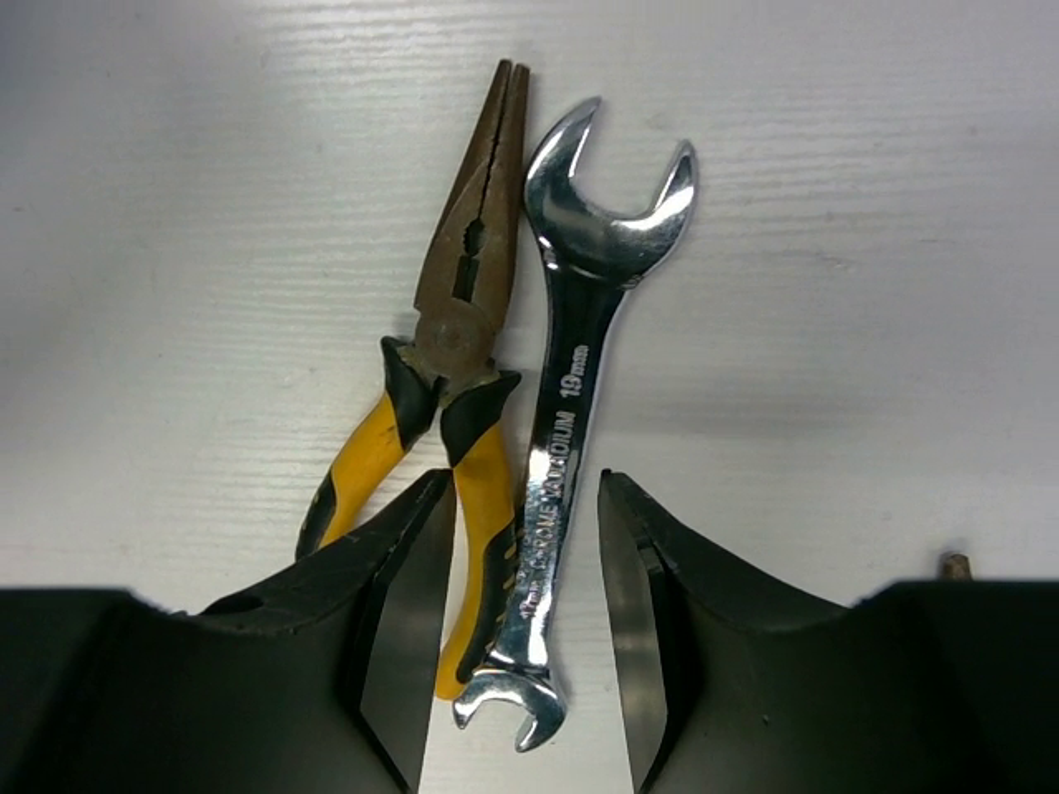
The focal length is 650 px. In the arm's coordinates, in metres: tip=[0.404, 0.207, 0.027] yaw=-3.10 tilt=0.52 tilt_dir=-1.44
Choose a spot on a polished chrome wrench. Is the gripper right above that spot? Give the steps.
Polished chrome wrench: at (571, 358)
Going straight down, the gripper lands at: (528, 453)
Error right in the picture ≈ 0.011 m
Error up in the picture ≈ 0.026 m
Picture right, in the arm's axes = (cos(yaw), sin(yaw)) = (cos(-3.10), sin(-3.10)) = (-0.999, -0.042)
Picture up, in the arm's axes = (-sin(yaw), cos(yaw)) = (0.042, -0.999)
Move = error right × picture right + error up × picture up = 0.011 × (-0.999, -0.042) + 0.026 × (0.042, -0.999) = (-0.010, -0.026) m
Goal = tip + move = (0.404, 0.207) + (-0.010, -0.026) = (0.394, 0.181) m
Distance to move = √((-0.010)² + (-0.026)²) = 0.028 m
Lined up (within 0.02 m)? 0.028 ≥ 0.02, so no
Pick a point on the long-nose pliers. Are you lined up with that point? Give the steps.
Long-nose pliers: at (464, 298)
Going straight down, the gripper lands at: (528, 453)
Error right in the picture ≈ -0.013 m
Error up in the picture ≈ 0.041 m
Picture right, in the arm's axes = (cos(yaw), sin(yaw)) = (cos(-3.10), sin(-3.10)) = (-0.999, -0.042)
Picture up, in the arm's axes = (-sin(yaw), cos(yaw)) = (0.042, -0.999)
Move = error right × picture right + error up × picture up = -0.013 × (-0.999, -0.042) + 0.041 × (0.042, -0.999) = (0.015, -0.040) m
Goal = tip + move = (0.404, 0.207) + (0.015, -0.040) = (0.419, 0.167) m
Distance to move = √(0.015² + (-0.040)²) = 0.043 m
Lined up (within 0.02 m)? 0.043 ≥ 0.02, so no
